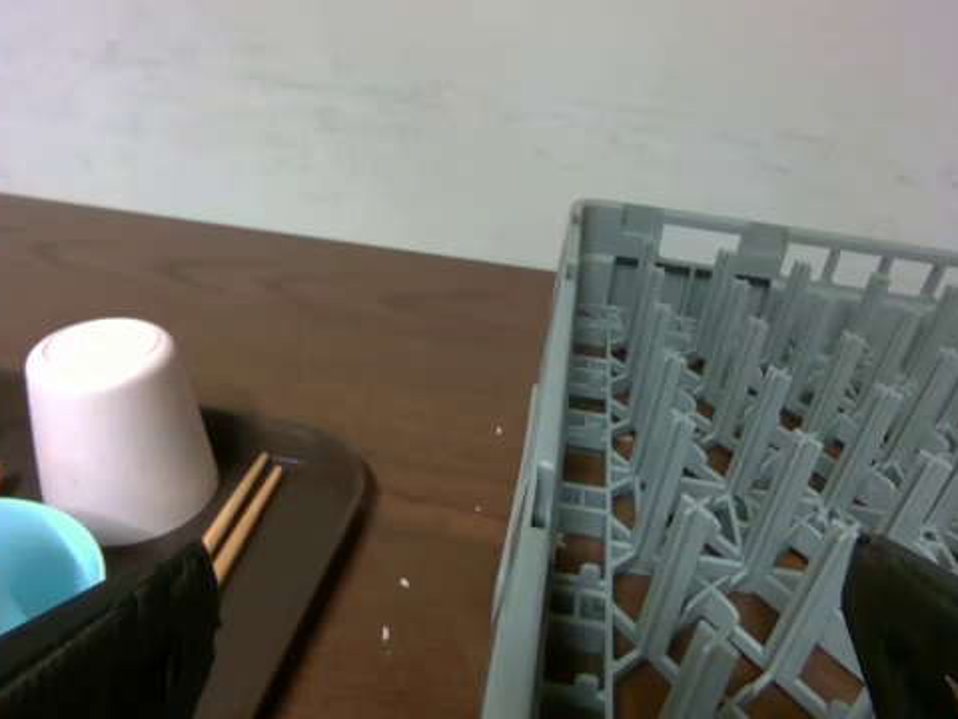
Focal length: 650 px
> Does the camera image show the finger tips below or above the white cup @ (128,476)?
Below.
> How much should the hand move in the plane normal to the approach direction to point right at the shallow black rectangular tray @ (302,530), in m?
Left by 0.103m and down by 0.134m.
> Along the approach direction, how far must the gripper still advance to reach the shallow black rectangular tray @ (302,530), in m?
0.175m.
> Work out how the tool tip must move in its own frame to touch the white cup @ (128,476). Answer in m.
Left by 0.168m, down by 0.091m and forward by 0.158m.
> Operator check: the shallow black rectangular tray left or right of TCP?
Left.
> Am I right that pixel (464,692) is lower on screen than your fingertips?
Yes.
